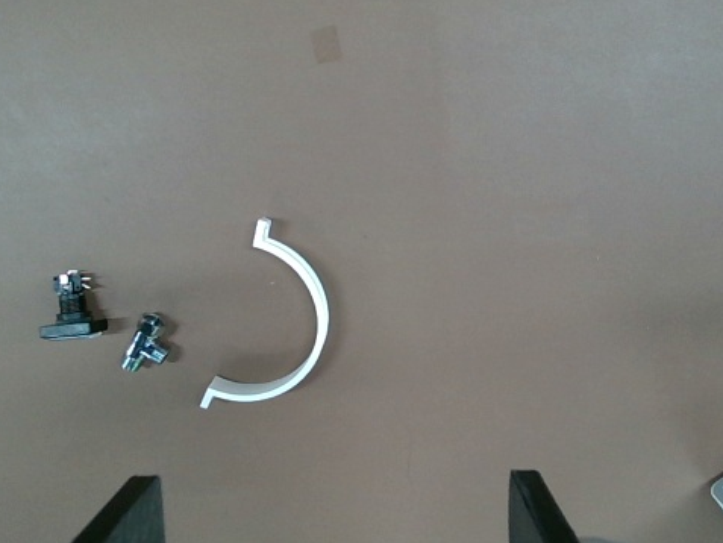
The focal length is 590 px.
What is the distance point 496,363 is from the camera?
22.25 inches

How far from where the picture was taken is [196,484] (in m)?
0.61

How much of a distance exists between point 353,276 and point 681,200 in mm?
307

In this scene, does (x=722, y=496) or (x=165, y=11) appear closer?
(x=165, y=11)

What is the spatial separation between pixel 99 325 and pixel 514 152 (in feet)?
1.39

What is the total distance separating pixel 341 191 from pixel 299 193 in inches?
1.55

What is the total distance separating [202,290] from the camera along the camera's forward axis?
1.869 ft

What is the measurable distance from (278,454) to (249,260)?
0.20 metres

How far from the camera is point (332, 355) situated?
22.61 inches

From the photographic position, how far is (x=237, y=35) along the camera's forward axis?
1.707 ft

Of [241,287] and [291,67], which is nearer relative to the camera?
[291,67]

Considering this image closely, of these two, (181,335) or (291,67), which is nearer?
(291,67)

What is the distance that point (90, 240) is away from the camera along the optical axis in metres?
0.57

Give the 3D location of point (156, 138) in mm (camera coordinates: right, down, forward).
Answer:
(-189, -122, 544)

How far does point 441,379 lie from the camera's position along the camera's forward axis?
0.57 meters

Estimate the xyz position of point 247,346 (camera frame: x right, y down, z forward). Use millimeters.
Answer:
(-111, 73, 578)

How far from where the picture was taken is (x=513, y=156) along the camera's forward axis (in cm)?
52.5

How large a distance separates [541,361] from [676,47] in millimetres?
305

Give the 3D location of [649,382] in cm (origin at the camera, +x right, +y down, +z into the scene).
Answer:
(27.8, 10.8, 55.9)

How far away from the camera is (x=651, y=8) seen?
0.49 m

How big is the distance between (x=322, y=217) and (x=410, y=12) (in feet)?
0.64
